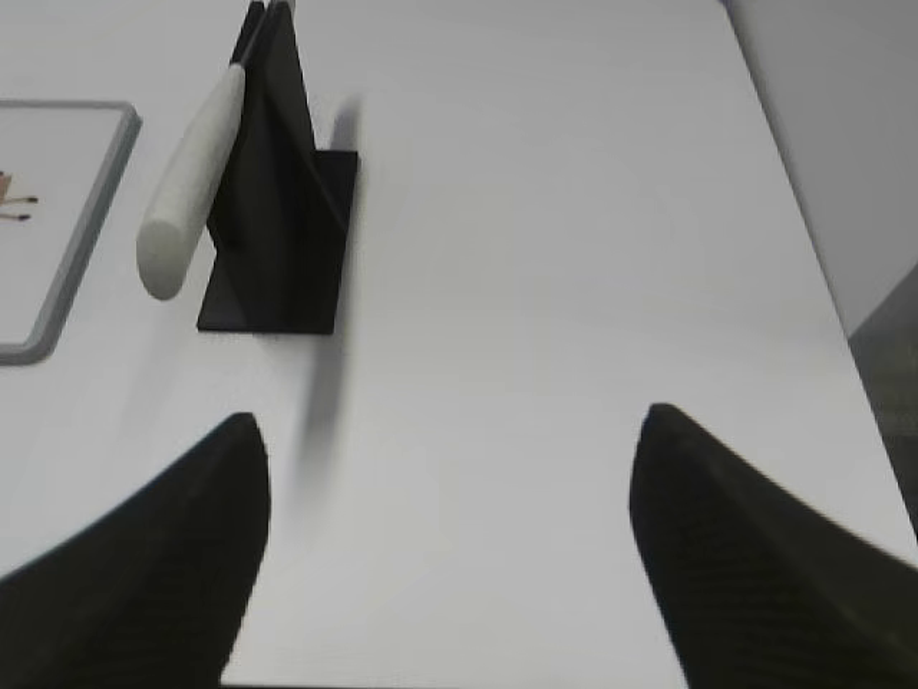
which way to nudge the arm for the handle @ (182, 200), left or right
My answer: left.
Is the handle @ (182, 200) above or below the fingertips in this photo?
The handle @ (182, 200) appears above the fingertips in the photo.
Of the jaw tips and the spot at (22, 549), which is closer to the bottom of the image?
The spot at (22, 549) is nearer the bottom of the image than the jaw tips.
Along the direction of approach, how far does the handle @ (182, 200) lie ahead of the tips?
173 millimeters along the approach axis.
